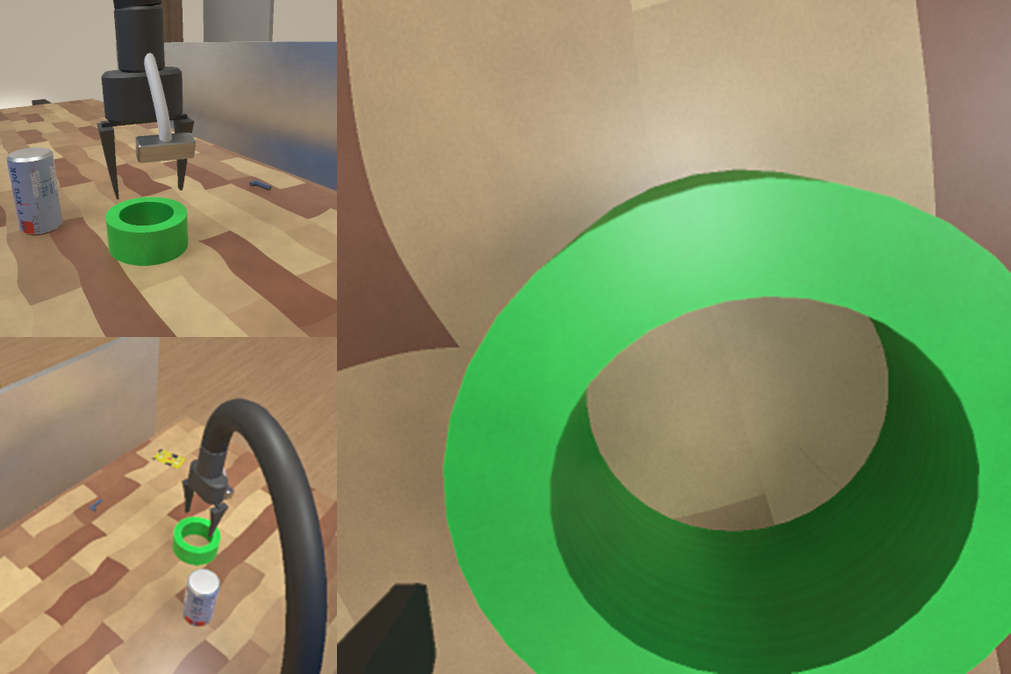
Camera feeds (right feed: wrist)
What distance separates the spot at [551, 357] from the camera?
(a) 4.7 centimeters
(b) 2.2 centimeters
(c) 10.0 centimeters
(c)
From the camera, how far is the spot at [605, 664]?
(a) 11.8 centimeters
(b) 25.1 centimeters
(a)
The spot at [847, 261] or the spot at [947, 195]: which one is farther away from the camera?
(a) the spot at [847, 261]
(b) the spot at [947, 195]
(b)
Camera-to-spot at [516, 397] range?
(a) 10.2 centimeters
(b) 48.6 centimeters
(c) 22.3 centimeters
(a)
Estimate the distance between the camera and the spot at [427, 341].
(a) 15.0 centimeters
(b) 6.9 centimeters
(a)
